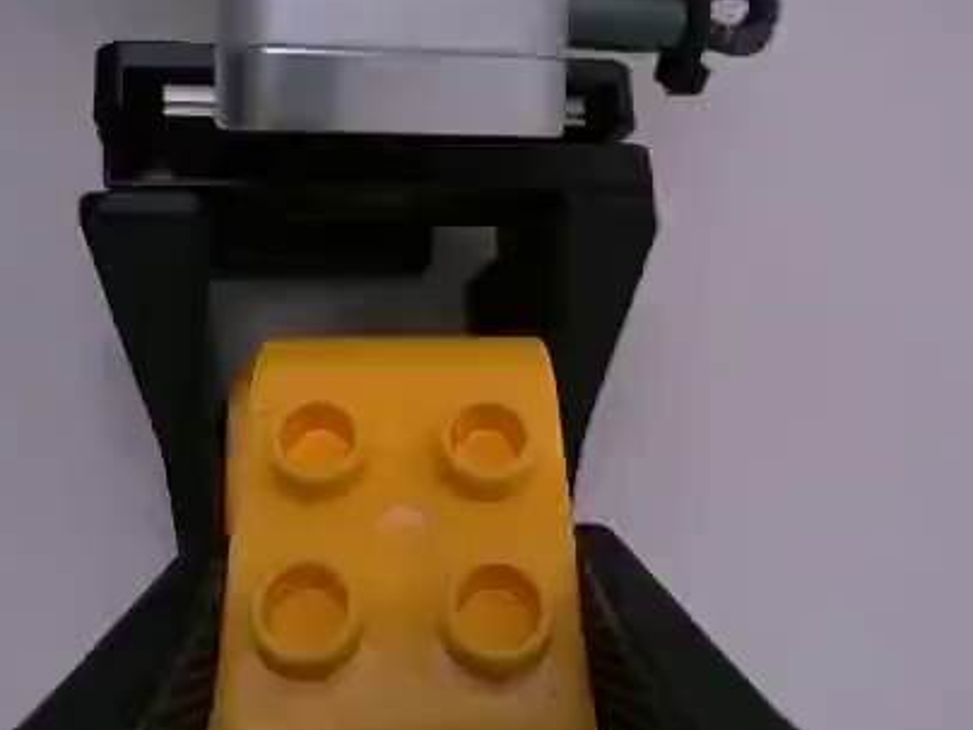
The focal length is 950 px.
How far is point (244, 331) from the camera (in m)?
0.223
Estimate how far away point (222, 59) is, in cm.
11.5
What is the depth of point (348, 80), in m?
0.112
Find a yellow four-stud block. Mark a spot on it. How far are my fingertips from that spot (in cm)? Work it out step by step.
Where the fingertips would meet: pixel (412, 583), depth ~ 9.5 cm
Yellow four-stud block: pixel (403, 531), depth ~ 8.6 cm
Ahead = object depth - fingertip depth = 8.6 - 9.5 = -0.9 cm
Right of the fingertips ~ -0.1 cm
Down from the fingertips ~ -0.8 cm
Total distance = sqrt(ahead**2 + right**2 + down**2) = sqrt((-0.9)**2 + (-0.1)**2 + (-0.8)**2) = 1.2 cm
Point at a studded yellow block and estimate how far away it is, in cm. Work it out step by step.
Location: (403, 670)
Edges: (227, 569), (576, 569)
Span in the image = 576 - 227 = 349 px
Real span ~ 3.1 cm
Depth = focal length * real span / span in the image = 950 * 3.1 / 349 = 8.4 cm
